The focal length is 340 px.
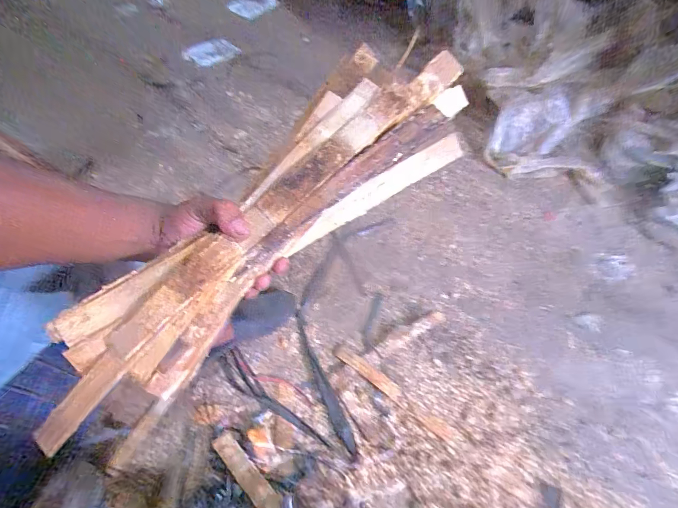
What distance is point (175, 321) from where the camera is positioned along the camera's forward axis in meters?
0.305

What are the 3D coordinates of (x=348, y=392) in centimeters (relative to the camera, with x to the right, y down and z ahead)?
(2.0, 29.4, 72.1)

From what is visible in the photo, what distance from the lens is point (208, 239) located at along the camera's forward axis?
32.2cm

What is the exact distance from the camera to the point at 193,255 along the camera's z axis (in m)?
0.319

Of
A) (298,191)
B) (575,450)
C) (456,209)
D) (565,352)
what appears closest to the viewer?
(298,191)

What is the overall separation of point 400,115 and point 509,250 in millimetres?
679

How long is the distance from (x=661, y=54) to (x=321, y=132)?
1177mm

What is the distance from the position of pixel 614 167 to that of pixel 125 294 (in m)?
1.235

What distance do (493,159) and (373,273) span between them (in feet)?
1.774

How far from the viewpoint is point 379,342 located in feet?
2.561

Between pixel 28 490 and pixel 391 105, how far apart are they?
32.22 inches

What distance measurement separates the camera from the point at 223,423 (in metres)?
0.688

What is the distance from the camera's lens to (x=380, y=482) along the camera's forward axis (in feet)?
2.064

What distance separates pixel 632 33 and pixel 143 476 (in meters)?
1.638

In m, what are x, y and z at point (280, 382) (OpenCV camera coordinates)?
(-0.129, 0.284, 0.748)

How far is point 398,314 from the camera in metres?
0.824

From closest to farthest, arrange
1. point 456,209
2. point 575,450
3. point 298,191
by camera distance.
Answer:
point 298,191 → point 575,450 → point 456,209

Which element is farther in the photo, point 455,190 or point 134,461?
point 455,190

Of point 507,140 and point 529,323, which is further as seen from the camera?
point 507,140

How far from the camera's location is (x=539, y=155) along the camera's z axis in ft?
3.321

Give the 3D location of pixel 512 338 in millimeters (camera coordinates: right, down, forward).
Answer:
(387, 188, 761)

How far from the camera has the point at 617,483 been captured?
597 mm

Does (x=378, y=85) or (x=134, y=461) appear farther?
(x=134, y=461)
